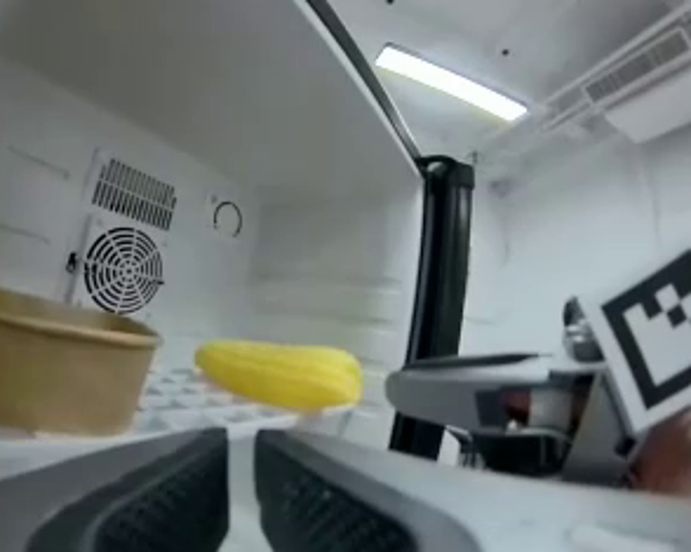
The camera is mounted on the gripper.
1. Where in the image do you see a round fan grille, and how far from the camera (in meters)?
(111, 273), 0.26 metres
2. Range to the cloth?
I can't tell, because I don't see any cloth.
